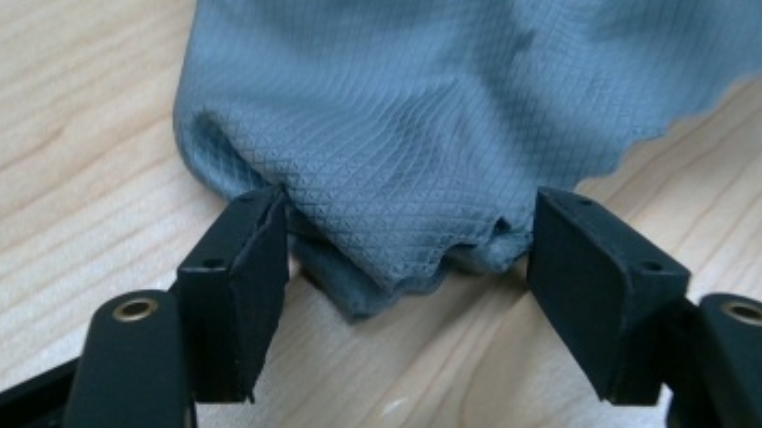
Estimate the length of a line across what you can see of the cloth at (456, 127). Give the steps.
Physical size ≈ 10.8 cm
Edge pixels: (175, 127), (668, 127)
Size in pixels = 668 - 175 = 493 px
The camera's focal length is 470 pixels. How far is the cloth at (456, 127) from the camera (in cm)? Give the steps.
Depth = focal length × physical size / size in pixels = 470 × 10.8 / 493 = 10.3 cm
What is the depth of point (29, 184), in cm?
12.4
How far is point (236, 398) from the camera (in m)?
0.070
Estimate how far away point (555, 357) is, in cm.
10.0
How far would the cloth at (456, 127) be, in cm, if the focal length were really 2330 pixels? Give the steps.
Depth = focal length × physical size / size in pixels = 2330 × 10.8 / 493 = 51.0 cm
